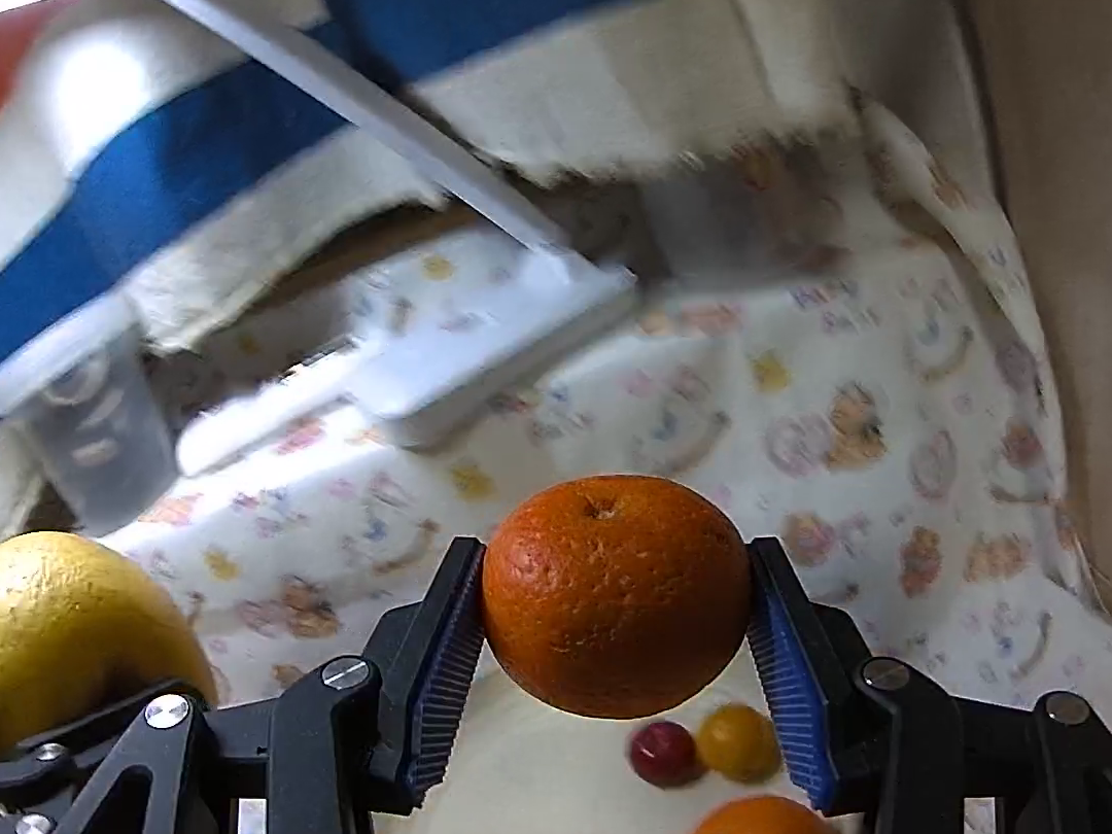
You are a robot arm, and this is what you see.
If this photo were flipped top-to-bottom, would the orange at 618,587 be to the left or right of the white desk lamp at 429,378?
right
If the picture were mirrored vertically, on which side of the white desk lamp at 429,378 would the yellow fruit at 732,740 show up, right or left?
right
